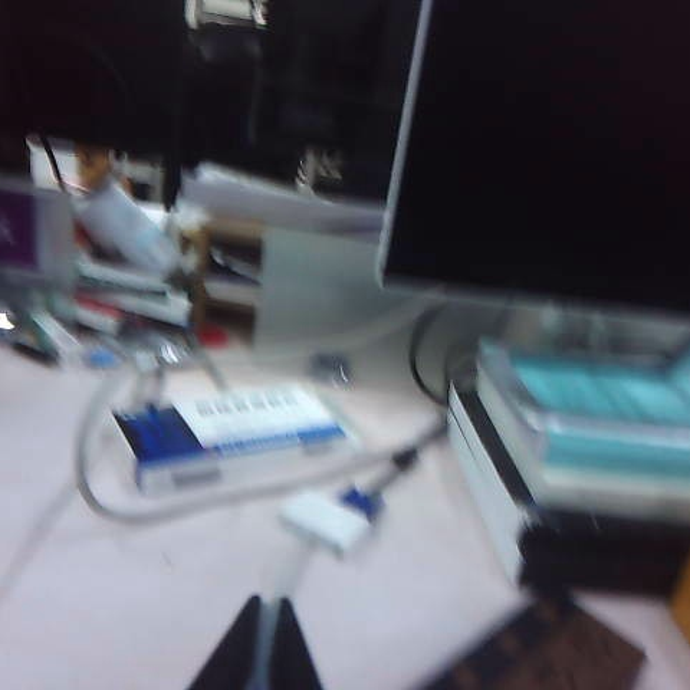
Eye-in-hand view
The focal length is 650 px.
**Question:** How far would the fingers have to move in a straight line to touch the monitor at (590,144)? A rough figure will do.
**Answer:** approx 445 millimetres

